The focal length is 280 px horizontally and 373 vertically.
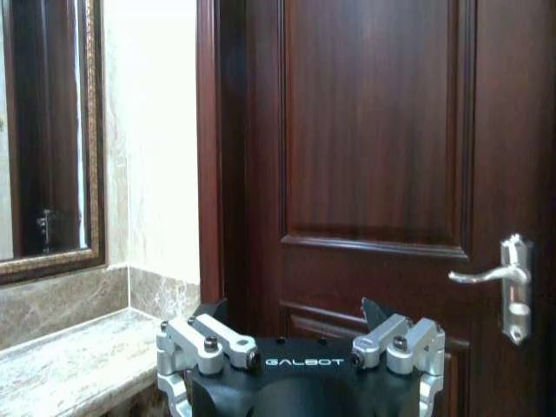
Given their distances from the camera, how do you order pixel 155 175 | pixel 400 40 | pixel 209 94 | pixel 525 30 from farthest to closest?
pixel 155 175
pixel 209 94
pixel 400 40
pixel 525 30

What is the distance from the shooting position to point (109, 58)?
0.949 metres

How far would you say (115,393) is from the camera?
60.7 centimetres

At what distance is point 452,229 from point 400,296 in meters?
0.151

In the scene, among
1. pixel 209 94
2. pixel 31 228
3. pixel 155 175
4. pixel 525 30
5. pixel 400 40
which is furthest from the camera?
pixel 31 228

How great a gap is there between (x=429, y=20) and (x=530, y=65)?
7.35 inches

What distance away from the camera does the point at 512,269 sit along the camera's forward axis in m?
0.507

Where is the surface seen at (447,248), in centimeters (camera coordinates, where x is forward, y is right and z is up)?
(57.5, 34.0, -5.2)

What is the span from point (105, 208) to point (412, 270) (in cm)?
92.0

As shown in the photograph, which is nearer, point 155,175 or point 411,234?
point 411,234

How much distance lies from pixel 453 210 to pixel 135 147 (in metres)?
0.967

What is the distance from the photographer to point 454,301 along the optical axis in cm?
57.0

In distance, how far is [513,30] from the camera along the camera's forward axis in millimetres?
505

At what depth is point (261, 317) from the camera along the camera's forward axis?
2.716 feet

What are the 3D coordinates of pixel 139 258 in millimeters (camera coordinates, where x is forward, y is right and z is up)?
(973, -487, -115)

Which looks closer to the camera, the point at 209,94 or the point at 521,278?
the point at 521,278

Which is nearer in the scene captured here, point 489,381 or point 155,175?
point 489,381

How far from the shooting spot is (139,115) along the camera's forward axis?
0.971 m

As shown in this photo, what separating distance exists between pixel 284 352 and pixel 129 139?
1044 mm

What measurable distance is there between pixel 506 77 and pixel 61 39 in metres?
1.763

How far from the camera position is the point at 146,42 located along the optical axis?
95.2 cm

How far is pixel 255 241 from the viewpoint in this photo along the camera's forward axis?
830mm

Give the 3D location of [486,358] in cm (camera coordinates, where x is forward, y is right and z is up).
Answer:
(54.3, 39.7, -20.9)
